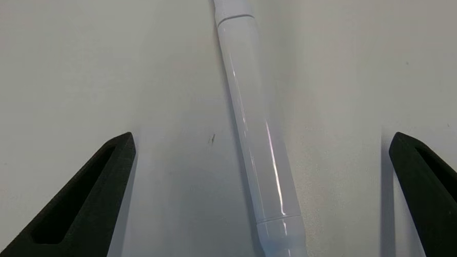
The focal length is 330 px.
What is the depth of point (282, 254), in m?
0.114
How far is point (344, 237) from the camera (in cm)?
12.6
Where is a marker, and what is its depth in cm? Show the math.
Pixel: (281, 228)
Edges: (242, 156), (284, 147)
Size in the image = √((284 - 242)² + (156 - 147)²) = 43 px
Physical size ≈ 1.6 cm
Distance from the camera = focal length × physical size / size in the image = 330 × 1.6 / 43 = 12.3 cm
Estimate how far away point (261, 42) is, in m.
0.151
